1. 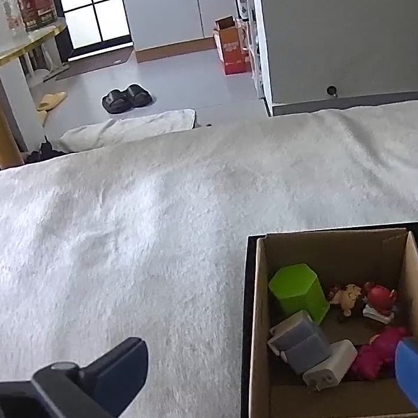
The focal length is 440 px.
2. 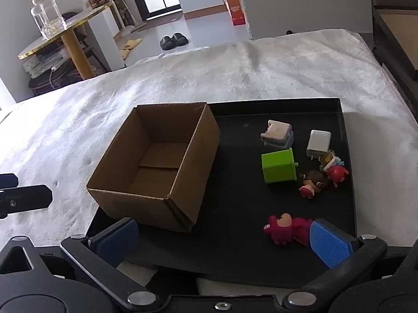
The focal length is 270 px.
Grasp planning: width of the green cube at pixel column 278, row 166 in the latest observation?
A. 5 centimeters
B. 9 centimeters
A
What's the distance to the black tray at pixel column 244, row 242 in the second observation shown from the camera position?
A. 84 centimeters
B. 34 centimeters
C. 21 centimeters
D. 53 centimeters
B
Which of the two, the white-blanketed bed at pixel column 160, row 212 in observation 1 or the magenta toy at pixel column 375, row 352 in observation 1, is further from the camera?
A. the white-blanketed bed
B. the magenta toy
A
